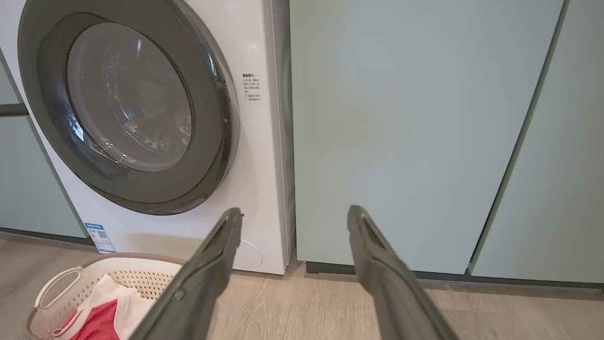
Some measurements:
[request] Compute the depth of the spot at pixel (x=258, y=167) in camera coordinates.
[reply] 0.548 m
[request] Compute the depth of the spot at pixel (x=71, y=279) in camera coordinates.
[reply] 0.530 m
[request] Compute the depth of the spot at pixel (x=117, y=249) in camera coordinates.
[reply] 0.750 m
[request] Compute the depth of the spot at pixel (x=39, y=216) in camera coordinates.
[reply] 0.738 m
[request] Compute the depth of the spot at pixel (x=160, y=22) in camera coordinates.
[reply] 0.420 m
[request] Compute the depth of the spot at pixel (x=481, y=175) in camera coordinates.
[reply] 0.511 m
